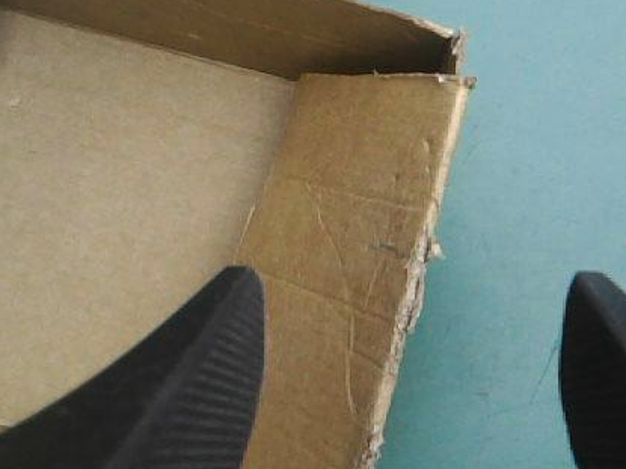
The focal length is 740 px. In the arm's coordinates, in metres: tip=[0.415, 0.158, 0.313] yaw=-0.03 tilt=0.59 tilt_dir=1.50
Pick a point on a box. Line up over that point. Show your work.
Box: pixel (151, 112)
Where the gripper would land: (389, 307)
Error right in the image: about -0.103 m
Error up in the image: about 0.078 m
Image right, in the arm's axes = (cos(yaw), sin(yaw)) = (cos(-0.03), sin(-0.03)) = (1.000, -0.030)
Image up, in the arm's axes = (-sin(yaw), cos(yaw)) = (0.030, 1.000)
Move = error right * image right + error up * image up = -0.103 * (1.000, -0.030) + 0.078 * (0.030, 1.000) = (-0.101, 0.081) m
Goal = tip + move = (0.415, 0.158) + (-0.101, 0.081) = (0.314, 0.239) m
Distance to move = sqrt((-0.101)^2 + 0.081^2) = 0.129 m
Lined up already (within 0.02 m)? 0.129 >= 0.02, so no
